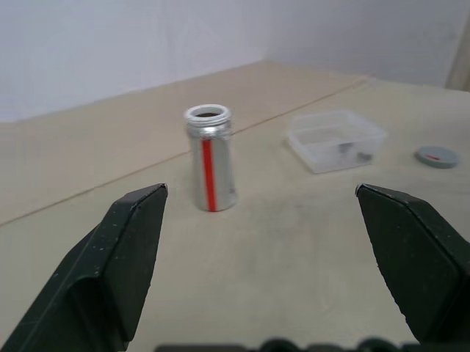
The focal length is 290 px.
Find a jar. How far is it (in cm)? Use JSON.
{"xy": [211, 157], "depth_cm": 27.0}
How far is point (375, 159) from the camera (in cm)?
36.6
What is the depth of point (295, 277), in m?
0.224
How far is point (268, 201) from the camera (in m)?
0.304
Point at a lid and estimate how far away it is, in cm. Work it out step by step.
Pixel: (436, 155)
Opposite edges: (416, 157), (457, 157)
Size in the image = 457 − 416 = 41 px
Real size ≈ 4.8 cm
Depth = focal length × real size ÷ size in the image = 290 × 4.8 ÷ 41 = 34.0 cm
